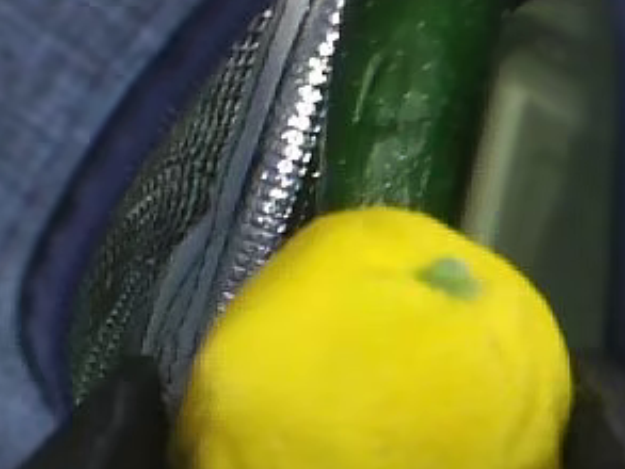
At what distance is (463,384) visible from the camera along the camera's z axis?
0.322 ft

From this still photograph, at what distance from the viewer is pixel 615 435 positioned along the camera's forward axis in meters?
0.095

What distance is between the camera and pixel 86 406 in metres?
0.104

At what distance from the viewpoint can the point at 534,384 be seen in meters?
0.101

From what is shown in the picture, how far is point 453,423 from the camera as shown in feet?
0.322
